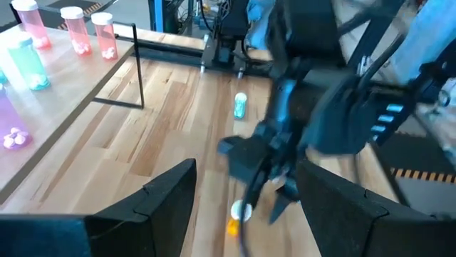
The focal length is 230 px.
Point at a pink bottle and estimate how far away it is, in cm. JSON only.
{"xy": [30, 15], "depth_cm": 32.2}
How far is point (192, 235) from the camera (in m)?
0.329
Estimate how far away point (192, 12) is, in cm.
265.8
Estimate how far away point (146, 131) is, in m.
0.456
